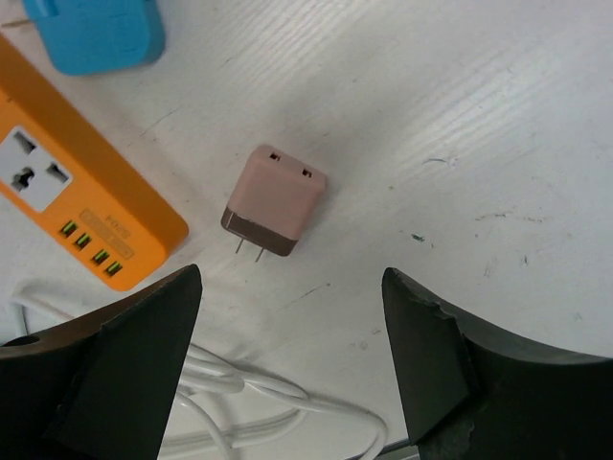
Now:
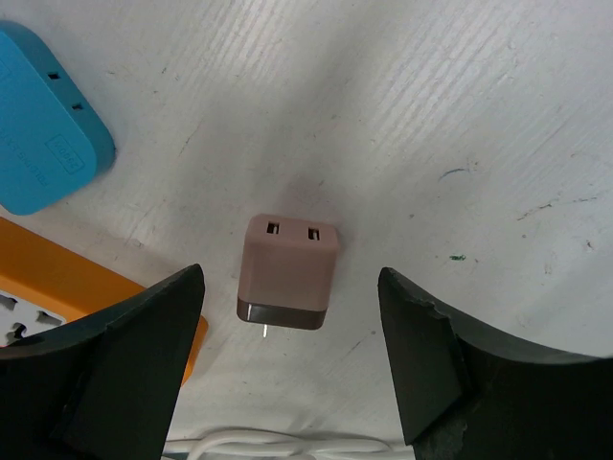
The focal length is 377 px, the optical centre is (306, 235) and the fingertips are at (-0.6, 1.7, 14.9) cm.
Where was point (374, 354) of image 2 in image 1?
[322, 305]
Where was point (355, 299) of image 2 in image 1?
[322, 249]
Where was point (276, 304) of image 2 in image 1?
[257, 221]
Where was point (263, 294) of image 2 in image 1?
[249, 209]
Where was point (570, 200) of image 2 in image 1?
[521, 216]
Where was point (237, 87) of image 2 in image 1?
[284, 28]
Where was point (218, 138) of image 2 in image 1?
[254, 67]
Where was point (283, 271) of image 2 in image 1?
[272, 194]
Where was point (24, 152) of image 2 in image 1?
[88, 19]
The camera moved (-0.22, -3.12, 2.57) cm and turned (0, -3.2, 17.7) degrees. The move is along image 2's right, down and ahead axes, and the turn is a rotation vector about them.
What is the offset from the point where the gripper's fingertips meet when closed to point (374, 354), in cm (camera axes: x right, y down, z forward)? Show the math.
Match in image 1: (322, 305)
Lens distortion: small
Corrected for the turn = (322, 305) rotated by (0, 3.2, -17.7) degrees = (364, 294)
Disparity in y = 294 - 354 = -60 px
Pixels from centre = 294 - 235 = 59 px
Depth = (focal length * move down - pixels from centre * move ahead) / disparity = (377 * (-3.12) - 59 * 2.57) / (-60) = (-1176.24 - 151.63) / (-60) = -1327.87 / (-60) = 22.1 cm
Right of the camera = (x - centre x) * depth / focal length = (374 - 306) * 22.1 / 377 = 4.0 cm
Down from the camera = (y - centre y) * depth / focal length = (354 - 235) * 22.1 / 377 = 7.0 cm
Offset = (right, down, depth) - fingertips = (4.0, 7.0, 22.1) - (-0.6, 1.7, 14.9) = (4.6, 5.3, 7.2) cm
Between the fingers? no
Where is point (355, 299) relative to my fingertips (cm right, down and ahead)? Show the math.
Match in image 1: (322, 249)
Lens distortion: small
Corrected for the turn = (322, 249) rotated by (0, 3.2, -17.7) degrees = (346, 240)
Disparity in y = 240 - 299 = -59 px
Pixels from centre = 240 - 235 = 5 px
Depth = (focal length * move down - pixels from centre * move ahead) / disparity = (377 * (-3.12) - 5 * 2.57) / (-59) = (-1176.24 - 12.85) / (-59) = -1189.09 / (-59) = 20.2 cm
Right of the camera = (x - centre x) * depth / focal length = (355 - 306) * 20.2 / 377 = 2.6 cm
Down from the camera = (y - centre y) * depth / focal length = (299 - 235) * 20.2 / 377 = 3.4 cm
Offset = (right, down, depth) - fingertips = (2.6, 3.4, 20.2) - (-0.6, 1.7, 14.9) = (3.2, 1.7, 5.3) cm
Between the fingers? no
